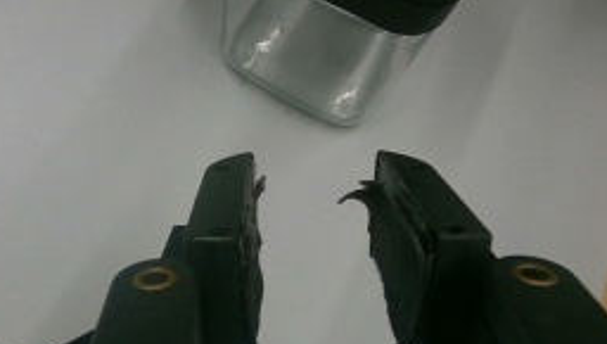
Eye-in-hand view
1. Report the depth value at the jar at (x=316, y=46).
~18.1 cm.
